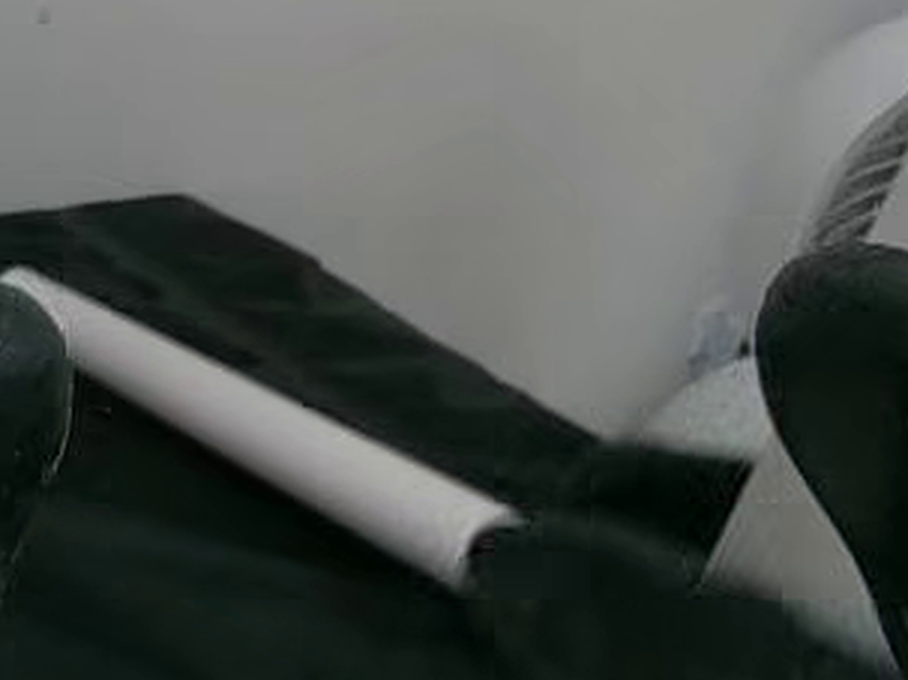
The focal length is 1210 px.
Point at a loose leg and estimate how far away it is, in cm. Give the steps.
Location: (241, 423)
Endpoints: (226, 458), (261, 388)
Apparent size = √((261 − 226)² + (458 − 388)²) = 78 px
Physical size ≈ 2.9 cm
Distance = focal length × physical size ÷ apparent size = 1210 × 2.9 ÷ 78 = 45.0 cm
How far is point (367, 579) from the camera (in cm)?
41.6
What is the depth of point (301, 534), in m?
0.429
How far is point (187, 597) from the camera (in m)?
0.386
